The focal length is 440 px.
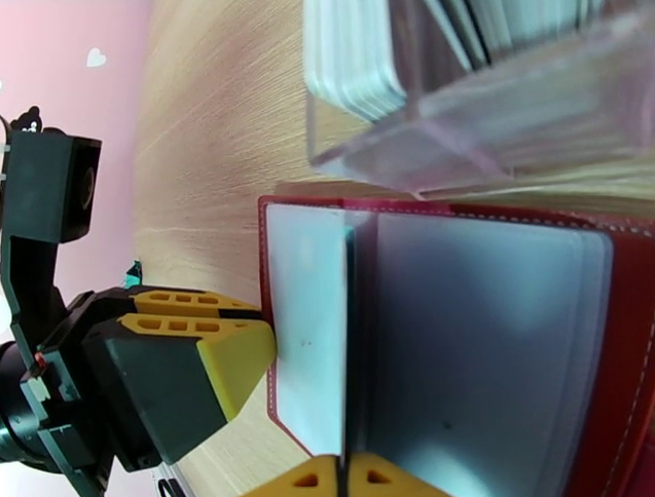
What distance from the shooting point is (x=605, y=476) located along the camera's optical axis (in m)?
0.065

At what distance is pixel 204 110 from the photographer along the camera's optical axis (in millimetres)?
279

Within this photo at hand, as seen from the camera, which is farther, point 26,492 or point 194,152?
point 26,492

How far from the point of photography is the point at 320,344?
14.7 centimetres

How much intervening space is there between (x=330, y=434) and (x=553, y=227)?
0.349ft

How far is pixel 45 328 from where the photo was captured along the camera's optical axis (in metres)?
0.150

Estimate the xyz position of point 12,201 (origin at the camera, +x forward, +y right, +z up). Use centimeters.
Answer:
(13.0, -12.1, 1.9)

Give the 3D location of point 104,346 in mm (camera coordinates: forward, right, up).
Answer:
(139, -82, -35)

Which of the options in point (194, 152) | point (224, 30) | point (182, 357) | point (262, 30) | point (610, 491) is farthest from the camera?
point (194, 152)

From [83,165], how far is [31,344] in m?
0.074

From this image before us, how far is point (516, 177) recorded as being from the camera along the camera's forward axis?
9.1cm

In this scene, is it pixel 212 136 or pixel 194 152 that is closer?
pixel 212 136

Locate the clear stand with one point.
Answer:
(488, 89)

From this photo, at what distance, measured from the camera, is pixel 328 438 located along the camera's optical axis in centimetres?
14.5

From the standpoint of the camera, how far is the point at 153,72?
46.9 centimetres

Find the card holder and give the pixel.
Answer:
(632, 346)

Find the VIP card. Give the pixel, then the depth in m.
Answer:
(313, 326), 0.151 m

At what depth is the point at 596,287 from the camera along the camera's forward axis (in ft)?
0.225

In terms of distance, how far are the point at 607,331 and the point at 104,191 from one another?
26.25 inches

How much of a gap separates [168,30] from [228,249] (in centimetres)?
32.3
